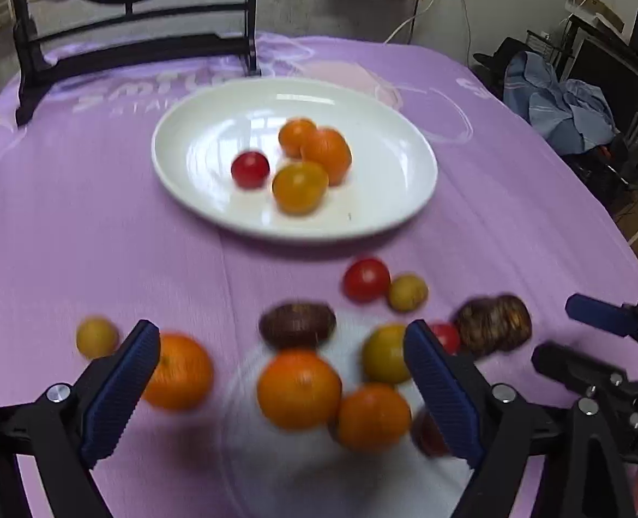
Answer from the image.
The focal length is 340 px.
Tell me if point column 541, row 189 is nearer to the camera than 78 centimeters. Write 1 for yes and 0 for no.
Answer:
1
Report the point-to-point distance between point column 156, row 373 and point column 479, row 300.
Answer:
Around 19.7 centimeters.
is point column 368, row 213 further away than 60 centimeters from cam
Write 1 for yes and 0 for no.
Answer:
0
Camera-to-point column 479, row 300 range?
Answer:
Point column 479, row 300 sits about 20.4 centimeters away.
